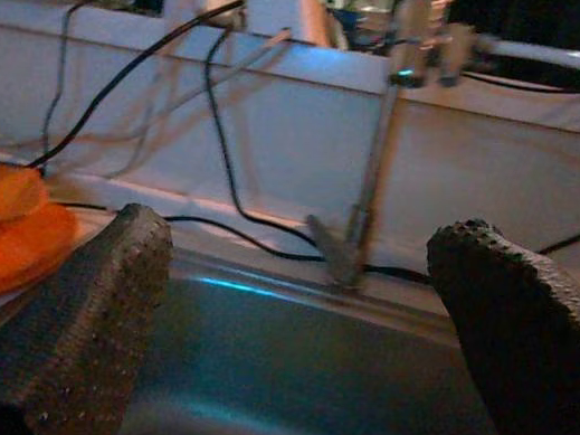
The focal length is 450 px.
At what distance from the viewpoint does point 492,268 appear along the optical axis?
83 millimetres

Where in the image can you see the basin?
(283,362)

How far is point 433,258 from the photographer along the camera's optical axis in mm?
103

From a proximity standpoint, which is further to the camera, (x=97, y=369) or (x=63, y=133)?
(x=63, y=133)

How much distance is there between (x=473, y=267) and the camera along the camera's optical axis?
89 millimetres

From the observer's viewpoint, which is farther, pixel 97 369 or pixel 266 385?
pixel 266 385

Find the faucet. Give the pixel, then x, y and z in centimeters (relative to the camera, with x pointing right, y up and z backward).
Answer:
(374, 161), at (8.2, 5.5, -43.5)

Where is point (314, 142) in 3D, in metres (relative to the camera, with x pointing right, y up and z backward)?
(0.026, 0.081, -0.476)

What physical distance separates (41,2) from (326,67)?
1.073ft

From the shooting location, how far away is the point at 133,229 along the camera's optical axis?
84mm

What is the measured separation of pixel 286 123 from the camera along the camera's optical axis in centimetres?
47.5

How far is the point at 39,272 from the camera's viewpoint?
1.270 ft

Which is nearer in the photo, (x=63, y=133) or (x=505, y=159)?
(x=505, y=159)

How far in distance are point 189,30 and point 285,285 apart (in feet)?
0.933

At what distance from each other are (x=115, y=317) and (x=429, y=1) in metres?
0.224

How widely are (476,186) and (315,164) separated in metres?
0.168

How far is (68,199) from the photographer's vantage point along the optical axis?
54.2 cm

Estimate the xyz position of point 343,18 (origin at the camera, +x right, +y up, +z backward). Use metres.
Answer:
(0.062, 0.230, -0.506)

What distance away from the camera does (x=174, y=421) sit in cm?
46.9
